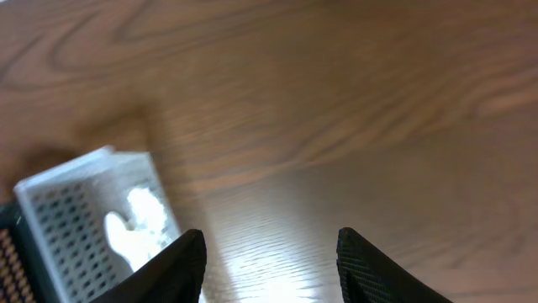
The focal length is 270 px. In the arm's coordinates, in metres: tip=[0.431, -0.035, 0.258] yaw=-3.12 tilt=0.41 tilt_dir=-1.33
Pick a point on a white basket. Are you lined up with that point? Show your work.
White basket: pixel (68, 197)
Going straight down, the gripper lands at: (287, 171)
Offset right in the picture ≈ -0.286 m
Offset up in the picture ≈ -0.035 m
Picture right, in the arm's axes = (cos(yaw), sin(yaw)) = (cos(-3.12), sin(-3.12)) = (-1.000, -0.022)
Picture up, in the arm's axes = (-sin(yaw), cos(yaw)) = (0.022, -1.000)
Move = offset right × picture right + offset up × picture up = -0.286 × (-1.000, -0.022) + (-0.035) × (0.022, -1.000) = (0.285, 0.041) m
Goal = tip + move = (0.431, -0.035) + (0.285, 0.041) = (0.716, 0.006) m
Distance to move = √(0.285² + 0.041²) = 0.288 m
Lined up (within 0.02 m)? 0.288 ≥ 0.02, so no
